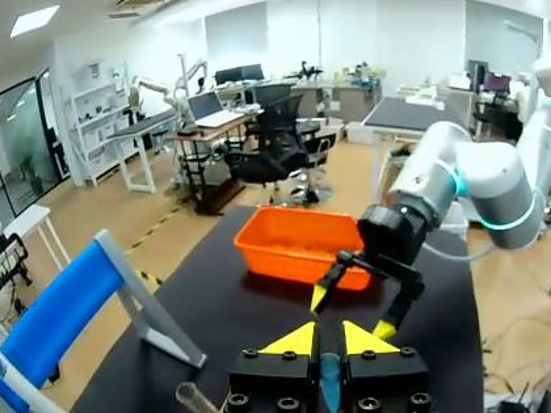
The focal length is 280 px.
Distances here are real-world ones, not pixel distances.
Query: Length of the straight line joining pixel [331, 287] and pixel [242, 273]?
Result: 30 centimetres
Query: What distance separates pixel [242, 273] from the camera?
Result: 62 centimetres
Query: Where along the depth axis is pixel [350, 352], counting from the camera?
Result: 8 centimetres
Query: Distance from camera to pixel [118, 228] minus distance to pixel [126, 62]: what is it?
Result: -152 centimetres
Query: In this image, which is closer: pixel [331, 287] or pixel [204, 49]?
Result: pixel [331, 287]
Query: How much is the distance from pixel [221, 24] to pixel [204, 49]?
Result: 70 centimetres
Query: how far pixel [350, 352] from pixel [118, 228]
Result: 287 centimetres
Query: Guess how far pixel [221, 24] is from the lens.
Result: 484 centimetres
